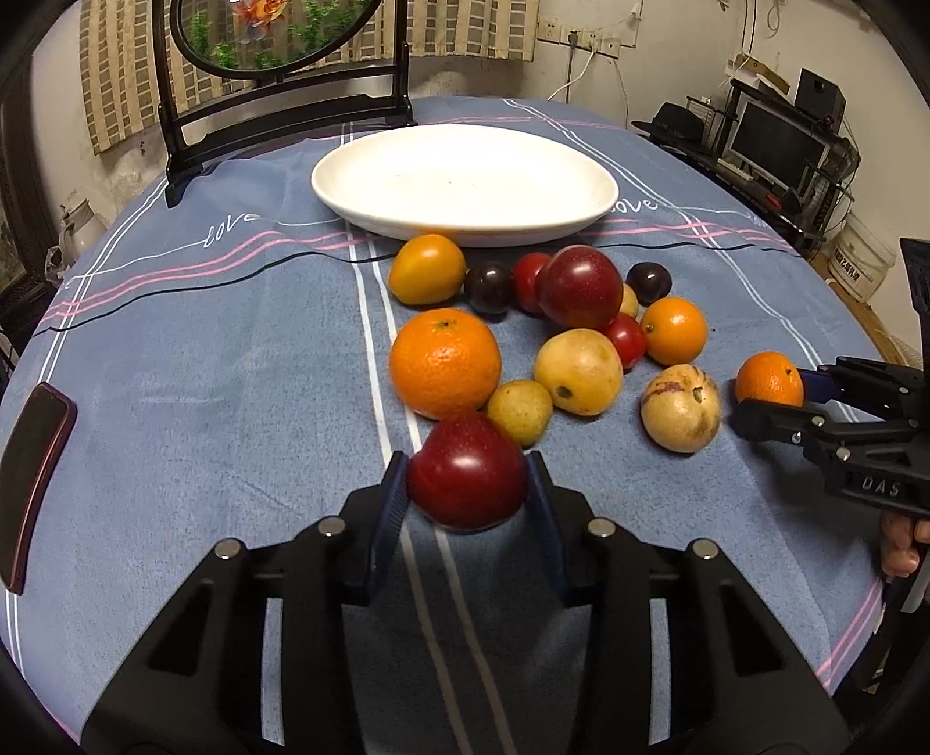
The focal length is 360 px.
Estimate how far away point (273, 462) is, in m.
0.128
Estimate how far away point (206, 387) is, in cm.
14.8
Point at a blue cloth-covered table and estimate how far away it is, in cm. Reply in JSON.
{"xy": [204, 360], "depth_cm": 15.9}
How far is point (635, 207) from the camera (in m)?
0.291
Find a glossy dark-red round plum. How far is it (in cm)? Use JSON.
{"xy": [467, 472], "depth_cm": 10.2}
